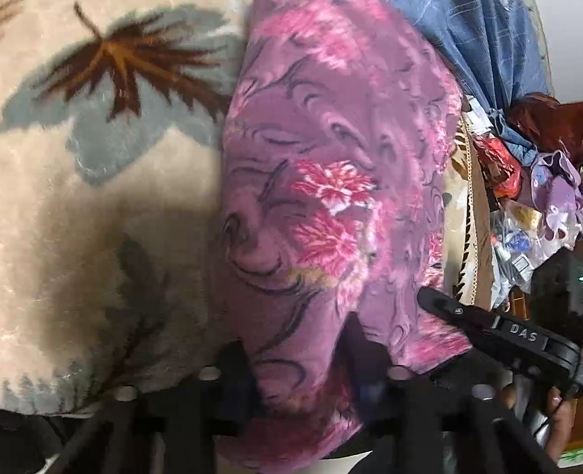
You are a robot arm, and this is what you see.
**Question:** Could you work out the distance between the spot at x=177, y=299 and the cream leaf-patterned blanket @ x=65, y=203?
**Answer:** 6.6 cm

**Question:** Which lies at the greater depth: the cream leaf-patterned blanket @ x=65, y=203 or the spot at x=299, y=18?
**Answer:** The spot at x=299, y=18

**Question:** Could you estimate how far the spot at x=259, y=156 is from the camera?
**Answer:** 10.9 cm

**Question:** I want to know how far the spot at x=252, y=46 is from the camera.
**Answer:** 12.9 cm

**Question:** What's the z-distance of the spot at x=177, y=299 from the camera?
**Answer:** 11.8 cm

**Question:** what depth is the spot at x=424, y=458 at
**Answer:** 4.4 cm

